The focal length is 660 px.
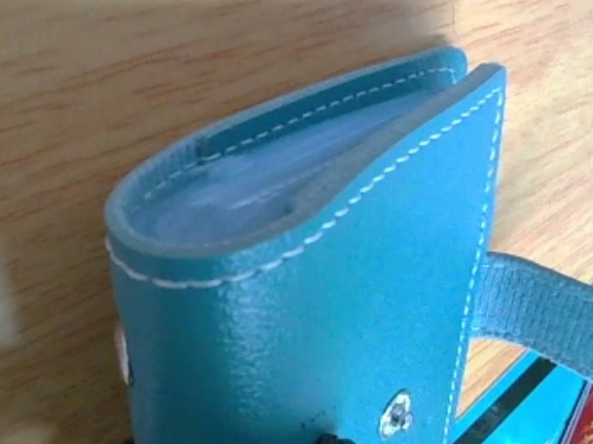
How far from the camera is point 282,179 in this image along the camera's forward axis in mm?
72

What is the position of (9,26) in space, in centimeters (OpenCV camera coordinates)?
(-2.8, -1.9, 6.3)

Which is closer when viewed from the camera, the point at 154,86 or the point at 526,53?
the point at 154,86

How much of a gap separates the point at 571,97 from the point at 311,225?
10.5cm

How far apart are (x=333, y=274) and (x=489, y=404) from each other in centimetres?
12.1

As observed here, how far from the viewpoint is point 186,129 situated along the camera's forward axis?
0.082 m

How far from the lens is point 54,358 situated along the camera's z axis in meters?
0.080

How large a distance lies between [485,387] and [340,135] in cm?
11.2

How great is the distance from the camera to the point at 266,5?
8.4 centimetres

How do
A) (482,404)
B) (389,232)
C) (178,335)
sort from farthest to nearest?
1. (482,404)
2. (389,232)
3. (178,335)

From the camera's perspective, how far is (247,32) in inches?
3.30

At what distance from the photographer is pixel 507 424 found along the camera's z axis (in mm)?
189

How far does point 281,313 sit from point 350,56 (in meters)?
0.047

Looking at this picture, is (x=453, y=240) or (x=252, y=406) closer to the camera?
(x=252, y=406)

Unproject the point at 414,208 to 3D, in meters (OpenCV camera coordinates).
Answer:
(0.015, -0.002, 0.086)

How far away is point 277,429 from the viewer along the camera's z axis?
7.2 cm

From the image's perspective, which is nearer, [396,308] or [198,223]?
[198,223]

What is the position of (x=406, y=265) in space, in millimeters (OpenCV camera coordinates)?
(14, 6, 89)

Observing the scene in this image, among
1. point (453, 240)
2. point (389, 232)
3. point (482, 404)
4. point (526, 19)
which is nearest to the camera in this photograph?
point (389, 232)

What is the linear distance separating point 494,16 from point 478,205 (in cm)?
3.6

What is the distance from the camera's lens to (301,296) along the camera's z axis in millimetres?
67

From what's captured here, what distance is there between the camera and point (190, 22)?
7.8 cm
